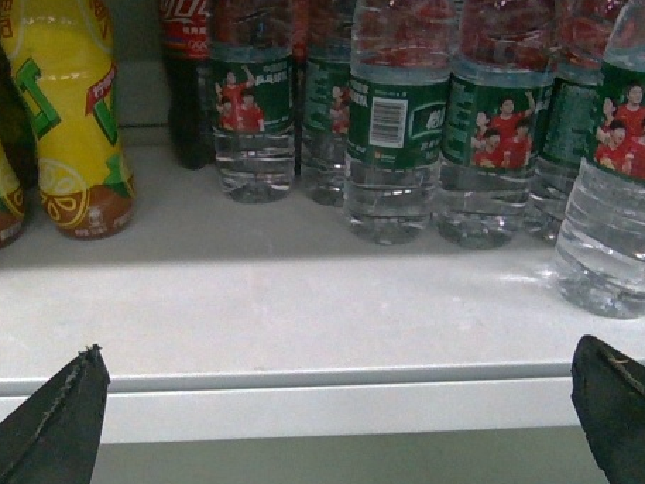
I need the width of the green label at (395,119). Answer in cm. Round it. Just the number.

6

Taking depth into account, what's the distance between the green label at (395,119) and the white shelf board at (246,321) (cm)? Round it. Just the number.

16

